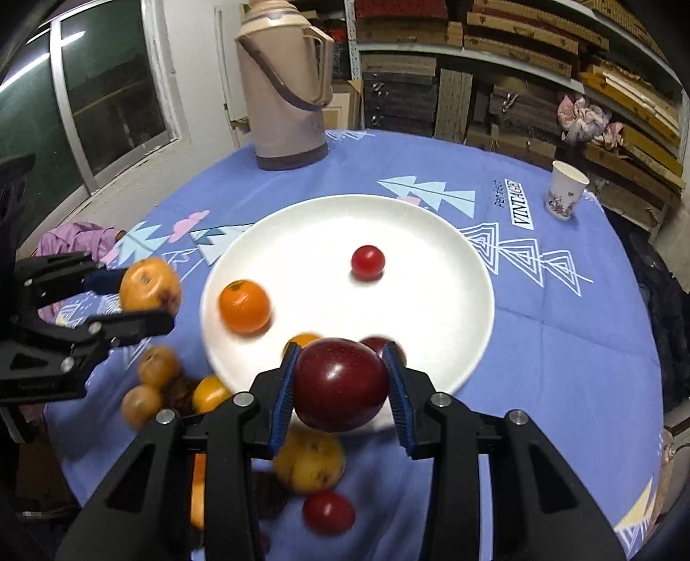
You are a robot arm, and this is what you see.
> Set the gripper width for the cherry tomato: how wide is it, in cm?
about 3.2 cm
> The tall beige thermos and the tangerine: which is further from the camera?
the tall beige thermos
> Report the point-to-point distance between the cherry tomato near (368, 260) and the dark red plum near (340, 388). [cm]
about 16.2 cm
